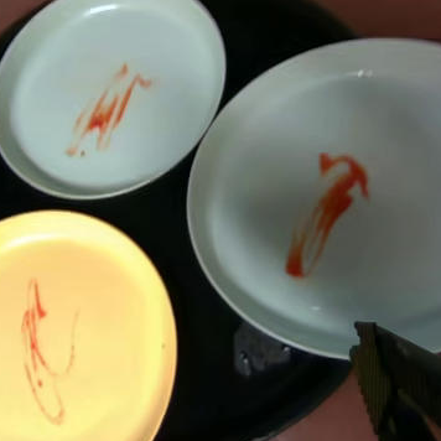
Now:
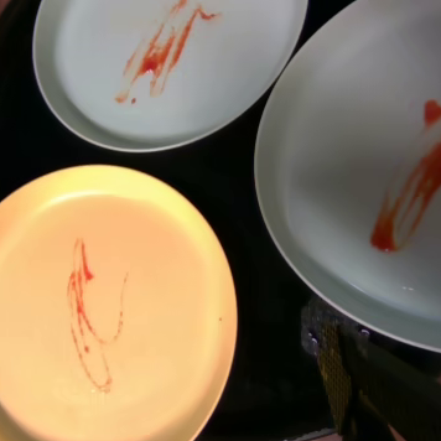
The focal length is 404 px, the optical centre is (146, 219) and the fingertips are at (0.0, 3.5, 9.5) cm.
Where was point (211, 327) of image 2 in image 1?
[154, 355]
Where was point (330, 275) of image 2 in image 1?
[254, 301]
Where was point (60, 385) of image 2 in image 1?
[14, 421]
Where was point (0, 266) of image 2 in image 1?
out of view
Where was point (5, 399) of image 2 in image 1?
out of view
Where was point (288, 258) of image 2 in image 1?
[218, 288]
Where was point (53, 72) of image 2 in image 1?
[9, 127]
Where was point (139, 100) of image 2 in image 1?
[87, 153]
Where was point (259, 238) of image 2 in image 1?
[194, 272]
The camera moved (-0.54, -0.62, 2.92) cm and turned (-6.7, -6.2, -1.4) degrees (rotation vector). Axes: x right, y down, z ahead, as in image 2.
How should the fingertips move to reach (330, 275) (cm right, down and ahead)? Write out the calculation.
Same point in image 1: (254, 301)
Lens distortion: small
With the camera's turn undone = (254, 301) rotated by (6.7, 6.2, 1.4) degrees = (299, 258)
Parallax in x = 299 - 330 = -31 px
Pixels from centre = 299 - 146 = 153 px
Depth = (focal length * move right - pixels from centre * move ahead) / parallax = (404 * (-0.54) - 153 * 2.92) / (-31) = (-218.16 - 446.76) / (-31) = -664.92 / (-31) = 21.4 cm
Right of the camera = (x - centre x) * depth / focal length = (330 - 146) * 21.4 / 404 = 9.7 cm
Down from the camera = (y - centre y) * depth / focal length = (275 - 219) * 21.4 / 404 = 3.0 cm
Offset = (right, down, depth) - fingertips = (9.7, 3.0, 21.4) - (0.0, 3.5, 9.5) = (9.7, -0.5, 11.9) cm
Would the fingertips close on that exact spot? no
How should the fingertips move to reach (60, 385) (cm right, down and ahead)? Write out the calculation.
Same point in image 1: (14, 421)
Lens distortion: small
With the camera's turn undone = (14, 421) rotated by (6.7, 6.2, 1.4) degrees = (62, 358)
Parallax in y = 358 - 385 = -27 px
Pixels from centre = 358 - 219 = 139 px
Depth = (focal length * move down - pixels from centre * move ahead) / parallax = (404 * (-0.62) - 139 * 2.92) / (-27) = (-250.48 - 405.88) / (-27) = -656.36 / (-27) = 24.3 cm
Right of the camera = (x - centre x) * depth / focal length = (60 - 146) * 24.3 / 404 = -5.2 cm
Down from the camera = (y - centre y) * depth / focal length = (385 - 219) * 24.3 / 404 = 10.0 cm
Offset = (right, down, depth) - fingertips = (-5.2, 10.0, 24.3) - (0.0, 3.5, 9.5) = (-5.2, 6.5, 14.8) cm
Would the fingertips close on that exact spot? no
